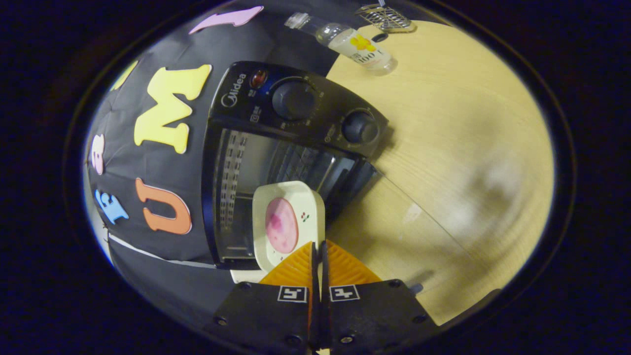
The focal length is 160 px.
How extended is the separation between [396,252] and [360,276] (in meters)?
0.104

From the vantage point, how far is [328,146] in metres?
0.149

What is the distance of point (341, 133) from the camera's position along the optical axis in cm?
14.5

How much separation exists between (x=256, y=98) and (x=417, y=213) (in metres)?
0.194

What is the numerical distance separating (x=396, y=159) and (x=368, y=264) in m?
0.163

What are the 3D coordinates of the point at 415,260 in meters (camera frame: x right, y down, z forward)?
(0.111, 0.100, 0.130)

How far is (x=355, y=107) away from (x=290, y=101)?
6.7cm

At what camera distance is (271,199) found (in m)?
0.221

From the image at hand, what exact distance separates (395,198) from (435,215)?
0.181ft

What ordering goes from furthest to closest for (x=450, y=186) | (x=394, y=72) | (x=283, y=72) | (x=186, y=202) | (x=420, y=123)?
(x=186, y=202), (x=394, y=72), (x=420, y=123), (x=450, y=186), (x=283, y=72)

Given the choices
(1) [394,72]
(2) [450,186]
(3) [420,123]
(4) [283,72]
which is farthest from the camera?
(1) [394,72]

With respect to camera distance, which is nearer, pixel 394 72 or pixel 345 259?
pixel 345 259

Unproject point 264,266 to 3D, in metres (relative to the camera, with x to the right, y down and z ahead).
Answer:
(-0.082, 0.153, 0.207)

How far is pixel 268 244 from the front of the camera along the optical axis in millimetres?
221

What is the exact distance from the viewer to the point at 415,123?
152mm

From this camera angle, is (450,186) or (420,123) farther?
(420,123)

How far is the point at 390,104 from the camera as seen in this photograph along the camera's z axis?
18.3cm

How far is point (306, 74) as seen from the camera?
0.095 m

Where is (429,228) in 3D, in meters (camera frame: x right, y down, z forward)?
(0.119, 0.056, 0.127)

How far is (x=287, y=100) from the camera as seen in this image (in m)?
0.097

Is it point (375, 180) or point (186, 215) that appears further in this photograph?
point (186, 215)

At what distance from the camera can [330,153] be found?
16.2cm

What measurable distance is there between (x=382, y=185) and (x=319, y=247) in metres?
0.117
